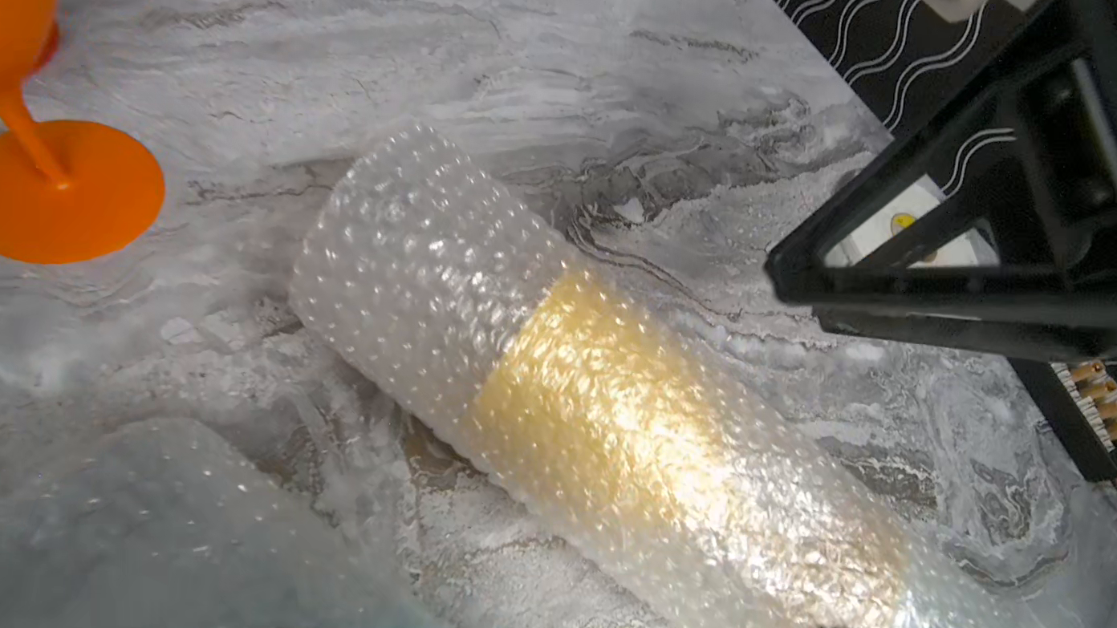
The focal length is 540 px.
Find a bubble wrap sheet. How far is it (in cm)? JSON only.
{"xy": [469, 310], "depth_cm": 19.7}
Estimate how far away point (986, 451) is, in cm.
36.2
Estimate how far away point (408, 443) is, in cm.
24.6
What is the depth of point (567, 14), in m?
0.404
